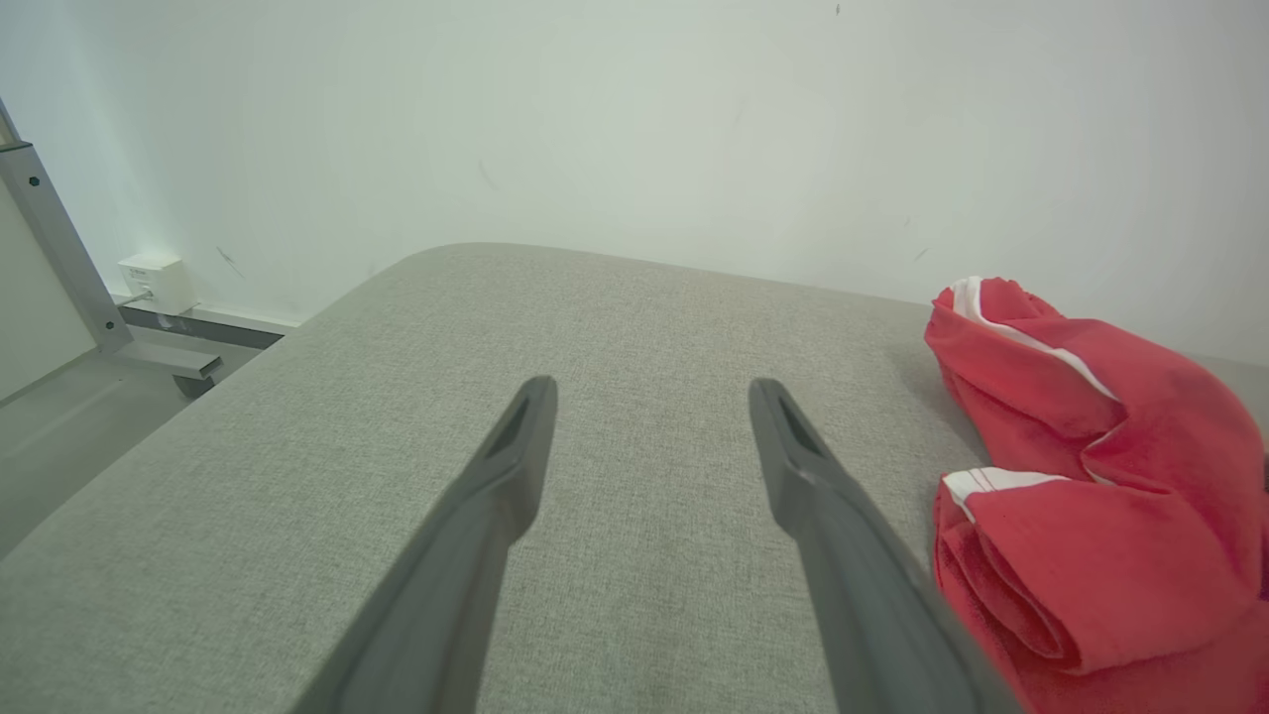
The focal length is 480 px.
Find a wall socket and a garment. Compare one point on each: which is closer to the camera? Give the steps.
Wall socket: at (150, 279), depth: about 77.6 cm
Garment: at (1100, 477), depth: about 22.0 cm
Compare the depths: 22.0 < 77.6
Closer to the camera: garment
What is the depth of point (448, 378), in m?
0.297
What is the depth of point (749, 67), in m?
0.534
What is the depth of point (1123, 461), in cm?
21.5
